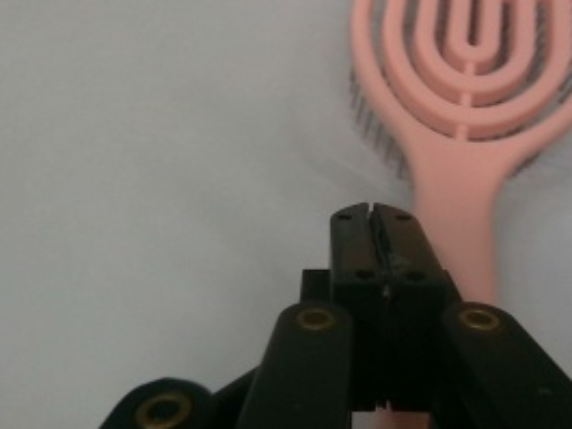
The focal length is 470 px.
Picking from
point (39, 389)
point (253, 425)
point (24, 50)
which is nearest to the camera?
point (253, 425)

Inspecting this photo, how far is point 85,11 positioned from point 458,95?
15.0 centimetres

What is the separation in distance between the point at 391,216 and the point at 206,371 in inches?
2.56

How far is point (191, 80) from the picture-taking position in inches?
6.64

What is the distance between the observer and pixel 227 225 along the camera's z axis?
142mm

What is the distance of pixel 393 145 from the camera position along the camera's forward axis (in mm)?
151

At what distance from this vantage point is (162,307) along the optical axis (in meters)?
0.132

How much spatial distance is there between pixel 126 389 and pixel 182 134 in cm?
8.0

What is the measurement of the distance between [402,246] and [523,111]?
4.7cm

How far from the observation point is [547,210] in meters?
0.138

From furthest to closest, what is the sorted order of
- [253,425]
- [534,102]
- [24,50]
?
[24,50]
[534,102]
[253,425]

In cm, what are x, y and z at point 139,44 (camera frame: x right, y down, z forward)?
(-5.4, -6.3, 17.8)

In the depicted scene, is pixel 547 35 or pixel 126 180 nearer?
pixel 547 35

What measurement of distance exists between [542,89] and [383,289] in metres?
0.065

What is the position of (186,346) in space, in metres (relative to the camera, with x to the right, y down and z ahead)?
(-0.026, 0.035, 0.127)

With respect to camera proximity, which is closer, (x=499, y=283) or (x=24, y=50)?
(x=499, y=283)

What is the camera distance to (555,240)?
13.3cm

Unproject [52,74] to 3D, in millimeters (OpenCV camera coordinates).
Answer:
(-82, -50, 173)

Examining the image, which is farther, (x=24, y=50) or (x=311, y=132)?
(x=24, y=50)

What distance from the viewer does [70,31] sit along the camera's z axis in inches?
7.21

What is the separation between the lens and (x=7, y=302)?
5.33 inches

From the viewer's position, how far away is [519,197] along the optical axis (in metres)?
0.140

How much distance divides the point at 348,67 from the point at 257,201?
2.44 inches
